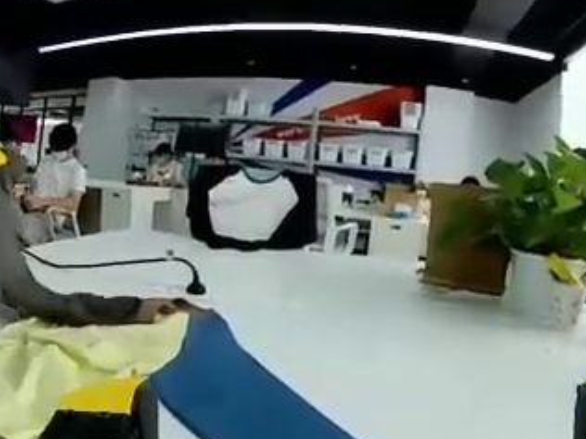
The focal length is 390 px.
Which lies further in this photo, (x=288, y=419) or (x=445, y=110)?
(x=445, y=110)

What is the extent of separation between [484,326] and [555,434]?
1.095 feet

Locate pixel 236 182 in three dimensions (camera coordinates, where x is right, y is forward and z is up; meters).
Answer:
(-0.207, 1.406, 0.132)

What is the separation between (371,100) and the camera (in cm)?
517.4

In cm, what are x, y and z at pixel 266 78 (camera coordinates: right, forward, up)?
(-44.4, 546.0, 204.1)

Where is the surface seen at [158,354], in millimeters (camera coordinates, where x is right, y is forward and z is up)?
(-165, 428, -159)

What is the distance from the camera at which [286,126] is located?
212.58 inches

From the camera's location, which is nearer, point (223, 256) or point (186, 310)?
point (186, 310)

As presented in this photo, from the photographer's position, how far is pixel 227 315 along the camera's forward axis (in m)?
0.606

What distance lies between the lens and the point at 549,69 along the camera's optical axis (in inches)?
141.96

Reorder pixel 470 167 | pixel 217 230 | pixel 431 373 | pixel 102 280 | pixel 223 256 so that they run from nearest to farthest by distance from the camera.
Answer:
pixel 431 373 → pixel 102 280 → pixel 223 256 → pixel 217 230 → pixel 470 167

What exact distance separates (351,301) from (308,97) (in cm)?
497.8

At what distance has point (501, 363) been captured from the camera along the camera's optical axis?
451mm

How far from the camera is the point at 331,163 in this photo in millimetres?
5208

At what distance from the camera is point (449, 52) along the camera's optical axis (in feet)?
14.311

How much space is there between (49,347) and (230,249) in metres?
0.828

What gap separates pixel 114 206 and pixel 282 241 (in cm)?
283.7

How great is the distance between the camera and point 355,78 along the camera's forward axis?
523.5cm

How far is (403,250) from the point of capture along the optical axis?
9.669 feet

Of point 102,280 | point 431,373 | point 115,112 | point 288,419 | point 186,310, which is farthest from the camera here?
point 115,112

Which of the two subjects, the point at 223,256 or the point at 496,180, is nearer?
the point at 496,180

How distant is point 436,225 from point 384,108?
4585 millimetres

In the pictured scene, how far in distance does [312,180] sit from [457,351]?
0.924 meters
